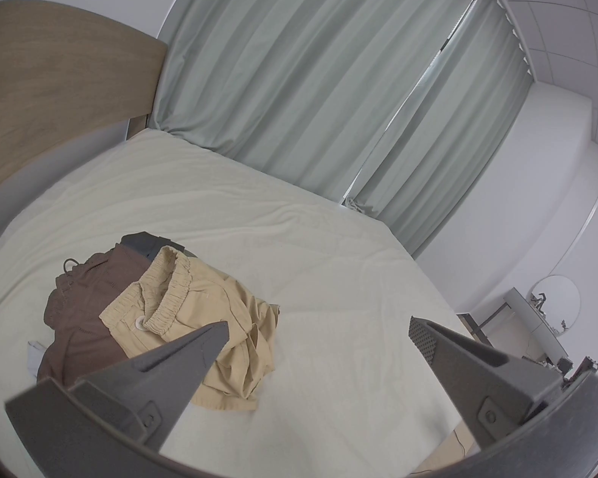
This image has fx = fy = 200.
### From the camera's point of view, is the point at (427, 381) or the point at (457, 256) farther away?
point at (457, 256)

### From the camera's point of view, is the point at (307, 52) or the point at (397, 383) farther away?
point at (307, 52)

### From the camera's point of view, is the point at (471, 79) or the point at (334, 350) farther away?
point at (471, 79)

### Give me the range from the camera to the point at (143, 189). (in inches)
21.1

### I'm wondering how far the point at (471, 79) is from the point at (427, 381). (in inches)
79.6

